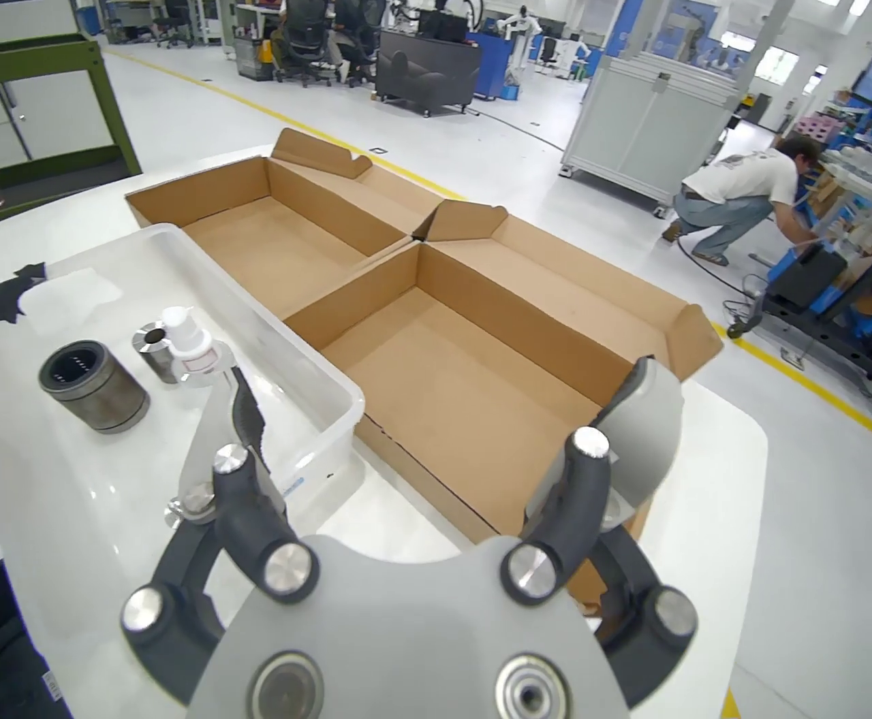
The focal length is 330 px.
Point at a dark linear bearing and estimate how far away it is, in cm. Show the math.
Position in the image: (90, 387)
Opposite edges: (71, 412), (120, 363)
Span in the image = sqrt((120 - 71)^2 + (412 - 363)^2) = 69 px
Physical span ≈ 4.9 cm
Depth = focal length * physical span / span in the image = 330 * 4.9 / 69 = 23.4 cm
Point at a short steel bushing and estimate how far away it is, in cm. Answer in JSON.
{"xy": [154, 353], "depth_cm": 28.0}
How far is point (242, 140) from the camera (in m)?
2.265
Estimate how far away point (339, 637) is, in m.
0.049
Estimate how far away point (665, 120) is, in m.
1.867
